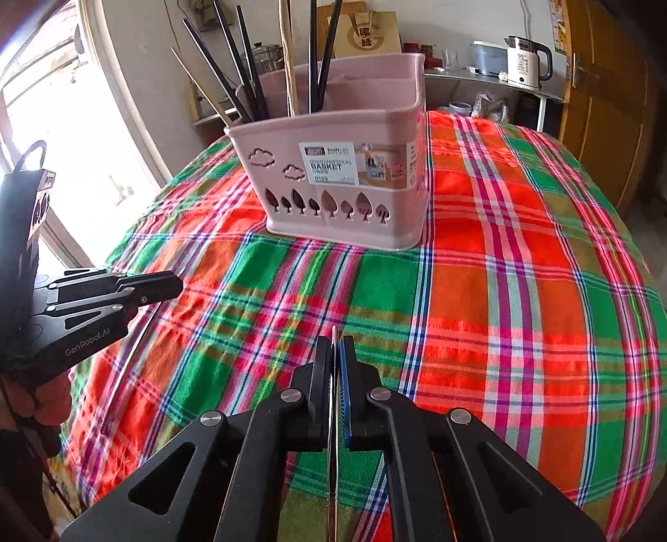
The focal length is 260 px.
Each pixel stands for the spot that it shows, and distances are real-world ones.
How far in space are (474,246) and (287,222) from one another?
0.529 feet

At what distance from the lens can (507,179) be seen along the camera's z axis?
0.227m

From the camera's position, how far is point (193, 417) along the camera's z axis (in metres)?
0.139

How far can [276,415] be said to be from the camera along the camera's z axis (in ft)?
0.215

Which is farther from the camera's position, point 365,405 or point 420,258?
point 420,258

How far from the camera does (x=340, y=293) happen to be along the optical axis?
0.179 meters

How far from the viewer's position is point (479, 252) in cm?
17.4

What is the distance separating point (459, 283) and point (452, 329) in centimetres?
3.7

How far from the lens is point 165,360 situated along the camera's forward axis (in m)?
0.172

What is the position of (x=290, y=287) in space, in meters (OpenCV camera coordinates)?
(-0.031, 0.006, 0.192)

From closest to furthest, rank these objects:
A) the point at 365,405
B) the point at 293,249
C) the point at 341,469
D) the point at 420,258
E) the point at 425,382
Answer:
1. the point at 365,405
2. the point at 341,469
3. the point at 425,382
4. the point at 420,258
5. the point at 293,249

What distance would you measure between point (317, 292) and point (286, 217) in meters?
0.082

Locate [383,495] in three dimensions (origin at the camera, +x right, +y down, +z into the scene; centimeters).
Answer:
(2.7, 11.2, 9.6)

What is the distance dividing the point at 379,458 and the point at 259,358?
9.8 cm

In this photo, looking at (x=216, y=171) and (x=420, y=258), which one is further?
(x=216, y=171)

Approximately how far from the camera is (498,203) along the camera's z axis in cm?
20.4

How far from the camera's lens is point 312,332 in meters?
0.165

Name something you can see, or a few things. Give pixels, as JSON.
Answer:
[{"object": "wooden door", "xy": [613, 96]}, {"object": "kettle", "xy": [527, 63]}]
